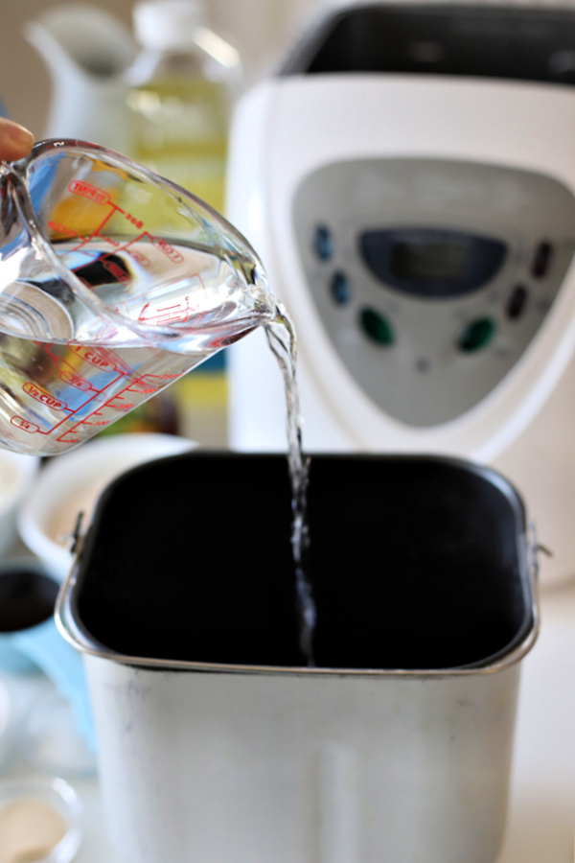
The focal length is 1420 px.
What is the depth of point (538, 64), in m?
0.826
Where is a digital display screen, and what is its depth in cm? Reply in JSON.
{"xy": [431, 260], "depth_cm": 72.4}
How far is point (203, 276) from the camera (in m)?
0.557
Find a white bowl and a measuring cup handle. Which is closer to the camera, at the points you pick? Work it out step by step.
White bowl: pixel (81, 490), depth ≈ 80.9 cm
Measuring cup handle: pixel (61, 671), depth ≈ 66.8 cm
Comparison: 66.8 < 80.9
Closer: measuring cup handle
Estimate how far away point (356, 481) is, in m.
0.649
